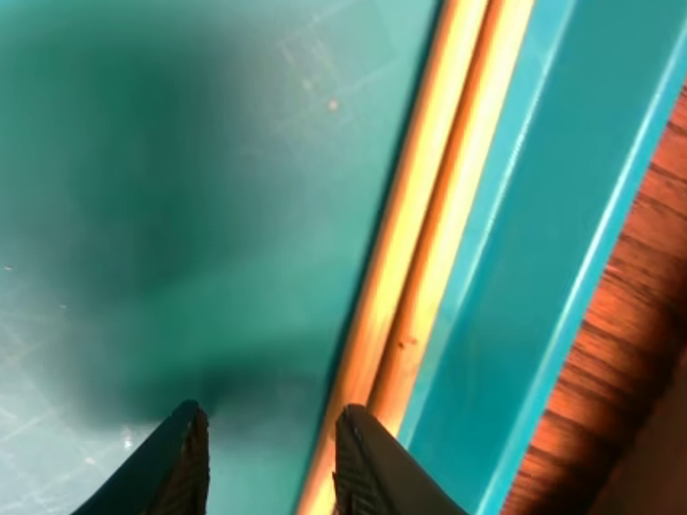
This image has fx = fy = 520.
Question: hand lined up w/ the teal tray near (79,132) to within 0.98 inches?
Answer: no

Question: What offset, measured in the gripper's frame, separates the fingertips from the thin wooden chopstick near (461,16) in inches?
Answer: That's 1.4 inches right, 2.7 inches up and 1.2 inches forward.

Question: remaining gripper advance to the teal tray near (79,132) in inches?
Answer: I'd say 0.7 inches.

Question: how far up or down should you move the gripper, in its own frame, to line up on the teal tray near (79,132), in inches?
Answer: For the arm to point straight at the teal tray near (79,132), its up/down shift in the gripper's frame is 2.0 inches up.

